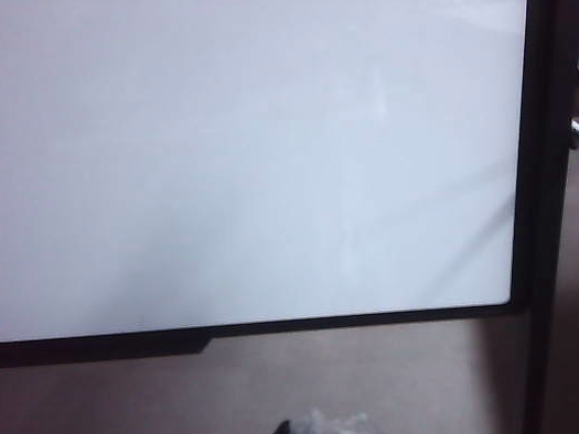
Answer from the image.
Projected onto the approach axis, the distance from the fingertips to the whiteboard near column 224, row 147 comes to 13.5 inches.
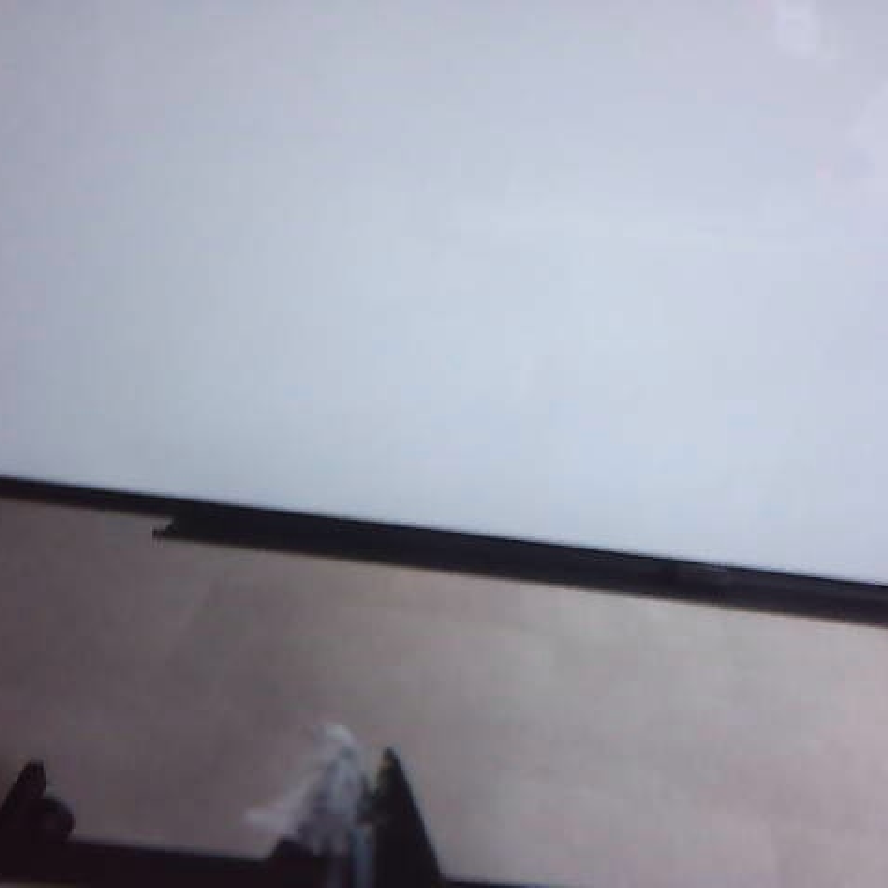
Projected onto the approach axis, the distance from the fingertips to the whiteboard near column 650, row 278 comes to 14.4 inches.
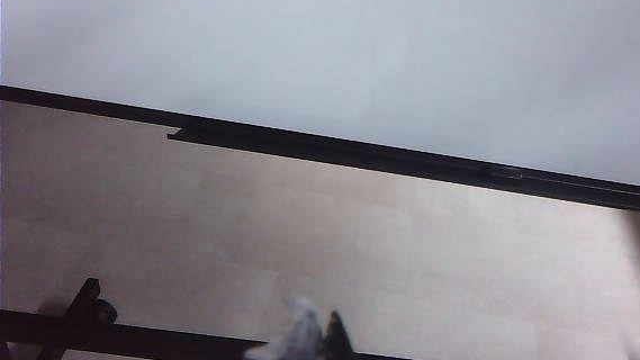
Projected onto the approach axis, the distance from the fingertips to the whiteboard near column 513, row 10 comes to 14.5 inches.
